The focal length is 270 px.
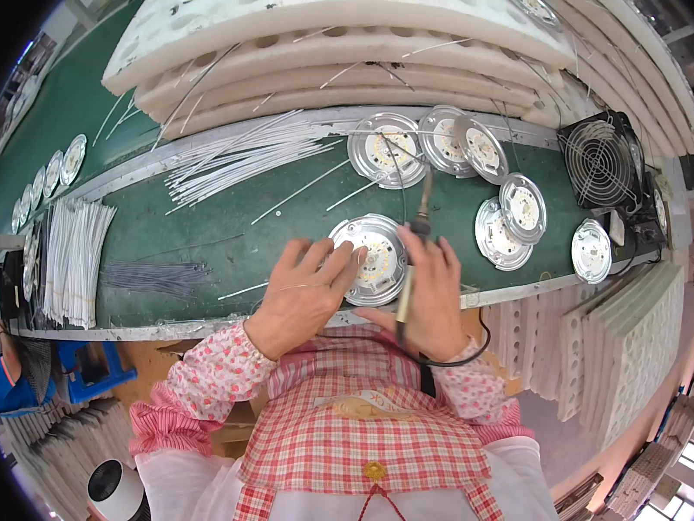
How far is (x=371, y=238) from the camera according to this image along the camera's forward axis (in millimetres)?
313

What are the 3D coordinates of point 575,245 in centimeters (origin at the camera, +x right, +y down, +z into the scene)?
(38.4, -3.0, 32.7)

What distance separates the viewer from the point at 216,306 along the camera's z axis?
11.96 inches

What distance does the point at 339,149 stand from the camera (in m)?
0.314

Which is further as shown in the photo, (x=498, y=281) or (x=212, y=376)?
(x=498, y=281)

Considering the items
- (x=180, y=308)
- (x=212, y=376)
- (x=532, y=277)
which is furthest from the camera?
(x=532, y=277)

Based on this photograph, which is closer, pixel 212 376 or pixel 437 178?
pixel 212 376

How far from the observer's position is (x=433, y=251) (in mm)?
275

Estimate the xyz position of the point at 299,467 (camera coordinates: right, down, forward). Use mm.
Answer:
(-42, 163, 163)

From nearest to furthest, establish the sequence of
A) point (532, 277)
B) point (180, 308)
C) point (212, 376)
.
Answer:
1. point (212, 376)
2. point (180, 308)
3. point (532, 277)

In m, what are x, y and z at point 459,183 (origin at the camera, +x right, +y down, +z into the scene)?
(0.149, -0.105, 0.327)

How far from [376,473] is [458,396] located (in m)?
0.151

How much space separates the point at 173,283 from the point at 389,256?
282mm

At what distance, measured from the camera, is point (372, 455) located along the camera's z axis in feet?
0.612

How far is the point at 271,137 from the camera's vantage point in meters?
0.305

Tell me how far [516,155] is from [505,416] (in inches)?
15.09

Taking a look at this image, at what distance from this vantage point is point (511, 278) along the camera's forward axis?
0.328 metres

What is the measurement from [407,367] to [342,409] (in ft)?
0.588

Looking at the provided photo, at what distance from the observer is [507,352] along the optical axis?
2.810 ft

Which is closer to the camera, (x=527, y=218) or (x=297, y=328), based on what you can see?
(x=297, y=328)

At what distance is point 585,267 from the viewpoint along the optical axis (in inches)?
12.68

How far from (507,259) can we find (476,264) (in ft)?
0.177

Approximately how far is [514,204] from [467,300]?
155 mm
